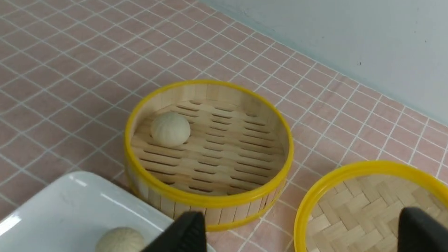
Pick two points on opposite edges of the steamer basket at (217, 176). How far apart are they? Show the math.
Actual span ≈ 22.0 cm
Edges: (127, 124), (285, 180)
Span in pixels = √((285 − 127)² + (180 − 124)²) = 168 px
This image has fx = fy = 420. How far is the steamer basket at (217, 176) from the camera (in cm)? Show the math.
Depth = focal length × actual span ÷ span in pixels = 420 × 22.0 ÷ 168 = 55.0 cm
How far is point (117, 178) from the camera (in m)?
0.569
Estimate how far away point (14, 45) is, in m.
0.712
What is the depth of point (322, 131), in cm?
72.0
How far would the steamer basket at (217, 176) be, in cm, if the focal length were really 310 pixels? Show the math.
Depth = focal length × actual span ÷ span in pixels = 310 × 22.0 ÷ 168 = 40.6 cm
